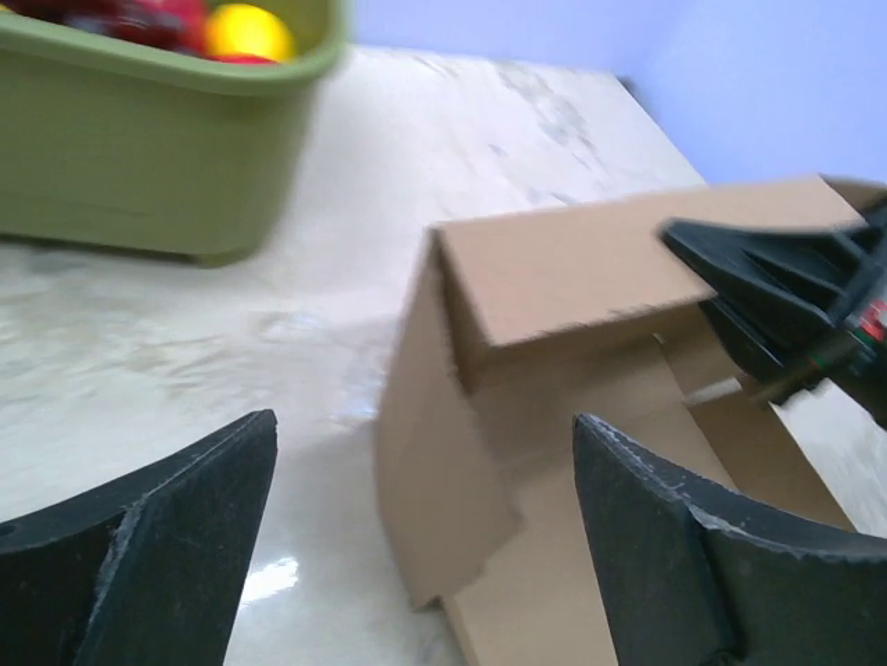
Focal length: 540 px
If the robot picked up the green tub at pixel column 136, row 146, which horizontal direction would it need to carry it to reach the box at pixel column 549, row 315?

right

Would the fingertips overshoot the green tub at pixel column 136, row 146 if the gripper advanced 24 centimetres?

Yep.

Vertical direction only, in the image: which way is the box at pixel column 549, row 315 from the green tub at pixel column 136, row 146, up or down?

down

